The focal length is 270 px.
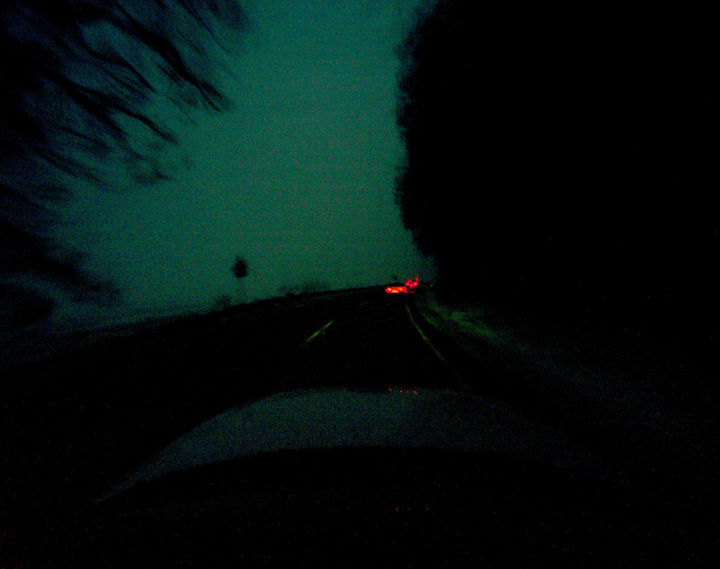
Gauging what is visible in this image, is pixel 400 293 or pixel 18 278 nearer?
pixel 18 278

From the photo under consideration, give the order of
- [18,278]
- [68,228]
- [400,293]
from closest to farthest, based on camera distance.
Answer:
[68,228], [18,278], [400,293]

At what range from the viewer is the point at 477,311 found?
12.8m

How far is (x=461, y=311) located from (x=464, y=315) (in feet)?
3.52

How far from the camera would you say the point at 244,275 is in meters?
13.1

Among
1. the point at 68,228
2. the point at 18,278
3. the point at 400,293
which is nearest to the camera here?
the point at 68,228

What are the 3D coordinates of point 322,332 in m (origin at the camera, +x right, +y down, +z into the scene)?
(-1.33, 1.54, 8.46)

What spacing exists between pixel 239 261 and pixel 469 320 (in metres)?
10.9

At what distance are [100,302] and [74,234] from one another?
6.16m

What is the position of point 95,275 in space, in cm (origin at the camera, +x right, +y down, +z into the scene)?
(-960, -27, 961)

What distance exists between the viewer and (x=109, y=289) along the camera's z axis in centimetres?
1082

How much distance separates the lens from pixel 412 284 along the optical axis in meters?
42.1

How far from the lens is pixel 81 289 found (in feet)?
34.4

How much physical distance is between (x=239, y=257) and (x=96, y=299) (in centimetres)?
532

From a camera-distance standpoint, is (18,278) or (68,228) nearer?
(68,228)

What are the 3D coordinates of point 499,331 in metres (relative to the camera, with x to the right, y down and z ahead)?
(4.22, 1.53, 8.48)

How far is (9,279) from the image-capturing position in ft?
37.0

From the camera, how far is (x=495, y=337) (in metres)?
8.18

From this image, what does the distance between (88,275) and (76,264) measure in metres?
0.46

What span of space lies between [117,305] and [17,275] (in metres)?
3.67

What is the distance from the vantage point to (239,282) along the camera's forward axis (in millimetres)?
13062

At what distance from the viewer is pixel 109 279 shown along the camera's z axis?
11651 mm
